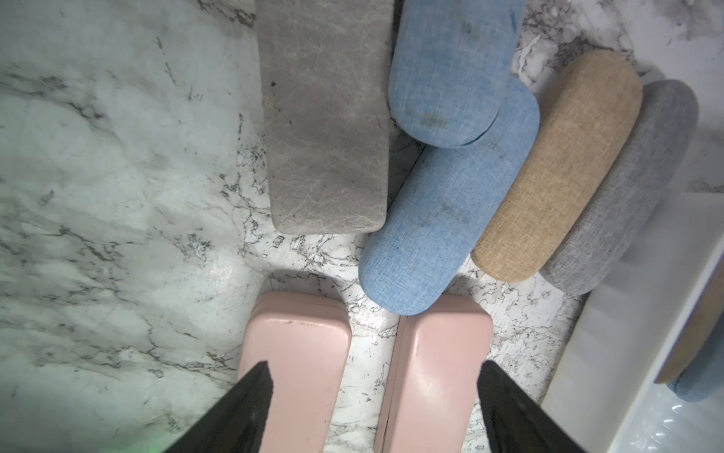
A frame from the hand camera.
nearest pick (pixel (479, 408), pixel (201, 110)): pixel (201, 110)
which farther pixel (284, 381) or pixel (478, 93): pixel (284, 381)
distance camera to pixel (414, 175) (centimetres): 15.3
dist pixel (479, 408) to pixel (414, 175) (centimetres): 23.3
